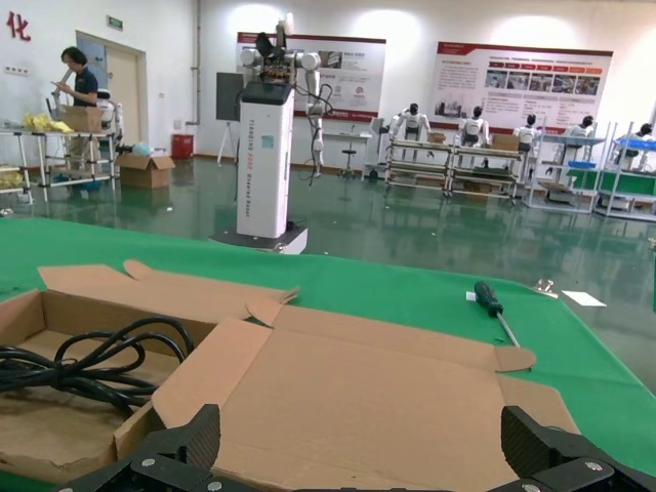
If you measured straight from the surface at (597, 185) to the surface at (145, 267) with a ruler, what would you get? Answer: about 5.96 m
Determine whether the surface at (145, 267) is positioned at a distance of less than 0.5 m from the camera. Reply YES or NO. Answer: NO
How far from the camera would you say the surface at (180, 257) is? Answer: about 0.77 m
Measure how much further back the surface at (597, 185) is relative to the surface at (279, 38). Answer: about 2.72 m
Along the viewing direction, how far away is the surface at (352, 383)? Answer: about 0.39 m
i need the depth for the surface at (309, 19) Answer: about 6.17 m
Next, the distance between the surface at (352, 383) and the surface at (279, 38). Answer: about 2.56 m
